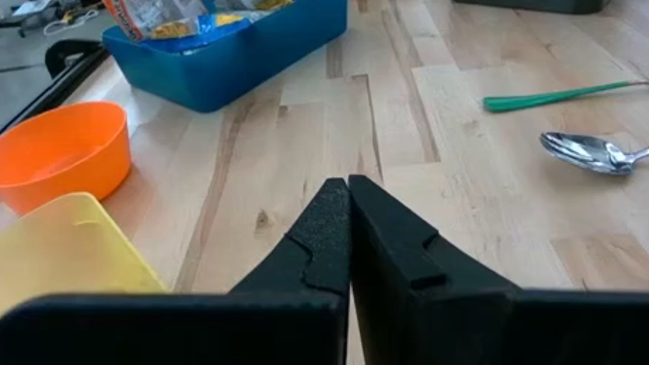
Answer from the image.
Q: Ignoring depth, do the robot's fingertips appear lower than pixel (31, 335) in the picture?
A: no
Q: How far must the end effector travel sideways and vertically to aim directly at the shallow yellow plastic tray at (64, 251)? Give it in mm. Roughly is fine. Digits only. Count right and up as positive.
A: (-147, -107)
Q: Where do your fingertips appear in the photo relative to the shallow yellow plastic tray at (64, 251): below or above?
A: above
